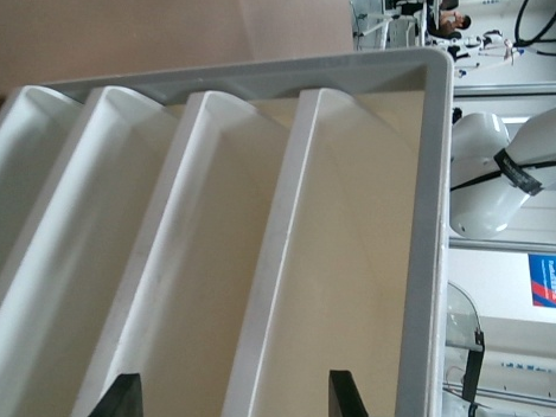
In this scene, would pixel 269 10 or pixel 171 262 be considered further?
pixel 269 10

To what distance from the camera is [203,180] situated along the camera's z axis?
25.9cm

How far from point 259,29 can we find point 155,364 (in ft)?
2.044

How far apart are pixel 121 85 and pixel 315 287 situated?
18.0 centimetres

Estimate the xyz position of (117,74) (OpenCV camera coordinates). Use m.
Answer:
(-0.147, -0.124, 0.420)

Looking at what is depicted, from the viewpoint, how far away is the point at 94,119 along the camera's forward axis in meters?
0.276

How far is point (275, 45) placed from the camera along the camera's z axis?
0.794 meters

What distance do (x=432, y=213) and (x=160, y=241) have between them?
12.8 cm

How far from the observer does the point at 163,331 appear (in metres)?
0.221

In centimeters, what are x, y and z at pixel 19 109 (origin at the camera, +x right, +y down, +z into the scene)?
(-17.2, -6.6, 30.0)

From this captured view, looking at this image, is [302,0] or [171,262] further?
[302,0]

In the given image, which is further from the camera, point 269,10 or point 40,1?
point 269,10

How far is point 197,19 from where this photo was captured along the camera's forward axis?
54.8 cm

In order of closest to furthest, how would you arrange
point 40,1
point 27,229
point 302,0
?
point 27,229
point 40,1
point 302,0

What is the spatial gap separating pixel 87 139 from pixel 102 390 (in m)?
0.148

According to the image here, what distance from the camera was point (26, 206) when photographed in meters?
0.303

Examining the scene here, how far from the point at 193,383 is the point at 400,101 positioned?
0.178 metres

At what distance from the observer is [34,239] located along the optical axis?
240 mm

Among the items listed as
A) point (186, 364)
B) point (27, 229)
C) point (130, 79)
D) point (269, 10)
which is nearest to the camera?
point (186, 364)

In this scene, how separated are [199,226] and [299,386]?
100mm

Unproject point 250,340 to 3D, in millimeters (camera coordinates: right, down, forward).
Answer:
(-11, 55, 190)

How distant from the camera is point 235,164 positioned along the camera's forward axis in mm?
271

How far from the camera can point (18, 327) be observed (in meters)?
0.234
